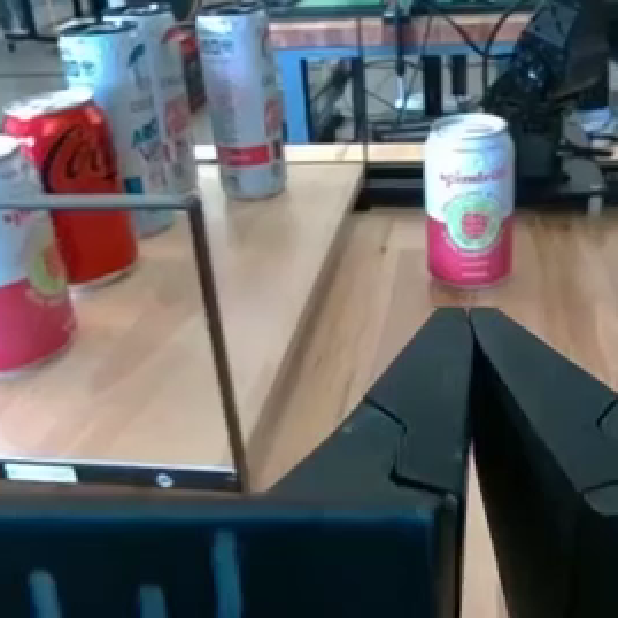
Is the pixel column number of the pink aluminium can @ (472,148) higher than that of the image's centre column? yes
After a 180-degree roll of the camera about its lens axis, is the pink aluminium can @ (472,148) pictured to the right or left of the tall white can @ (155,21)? left
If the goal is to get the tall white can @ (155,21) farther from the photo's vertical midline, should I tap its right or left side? right
